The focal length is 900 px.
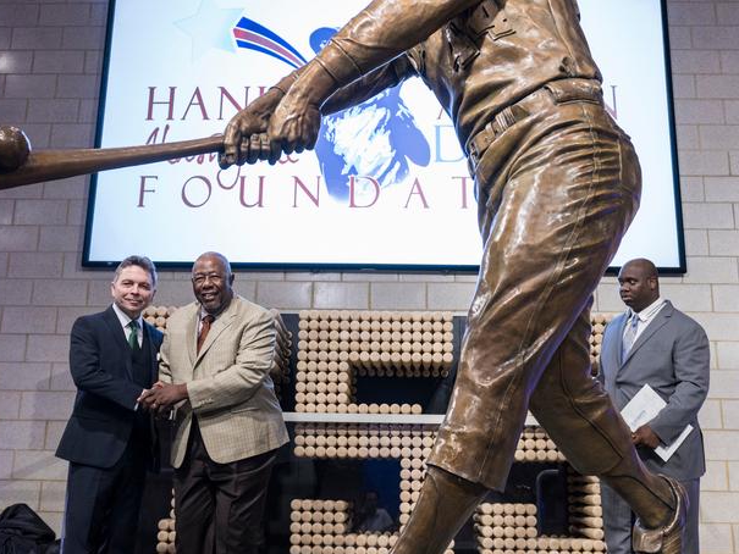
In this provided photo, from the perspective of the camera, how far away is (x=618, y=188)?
7.47ft

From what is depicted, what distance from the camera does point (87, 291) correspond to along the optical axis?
21.0 feet

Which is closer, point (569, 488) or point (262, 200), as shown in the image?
point (569, 488)

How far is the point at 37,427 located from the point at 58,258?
3.94 feet

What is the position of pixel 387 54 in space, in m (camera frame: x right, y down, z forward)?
(0.05, -0.55, 2.22)

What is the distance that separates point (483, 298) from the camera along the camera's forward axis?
86.7 inches

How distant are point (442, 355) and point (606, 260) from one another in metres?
2.92

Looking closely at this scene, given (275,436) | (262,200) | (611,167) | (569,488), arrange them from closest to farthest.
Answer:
(611,167), (275,436), (569,488), (262,200)

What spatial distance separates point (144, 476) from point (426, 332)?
1.73m

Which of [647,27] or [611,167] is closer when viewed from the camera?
[611,167]

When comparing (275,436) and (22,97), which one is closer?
(275,436)

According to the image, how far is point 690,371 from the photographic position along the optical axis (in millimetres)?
4773

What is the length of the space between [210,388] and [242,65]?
10.2 feet

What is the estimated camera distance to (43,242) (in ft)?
21.4

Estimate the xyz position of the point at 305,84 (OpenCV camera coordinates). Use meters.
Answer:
(-0.16, -0.47, 2.21)

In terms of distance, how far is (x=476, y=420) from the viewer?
6.91 feet

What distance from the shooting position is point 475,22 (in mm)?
2380

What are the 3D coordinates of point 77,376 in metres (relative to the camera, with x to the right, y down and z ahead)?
(-1.49, 0.51, 4.64)

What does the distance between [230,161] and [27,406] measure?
459 centimetres

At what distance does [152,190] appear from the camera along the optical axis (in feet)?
21.3

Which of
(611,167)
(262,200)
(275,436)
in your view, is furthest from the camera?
(262,200)

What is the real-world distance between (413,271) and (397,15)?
4.22 metres

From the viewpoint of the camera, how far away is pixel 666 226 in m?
6.39
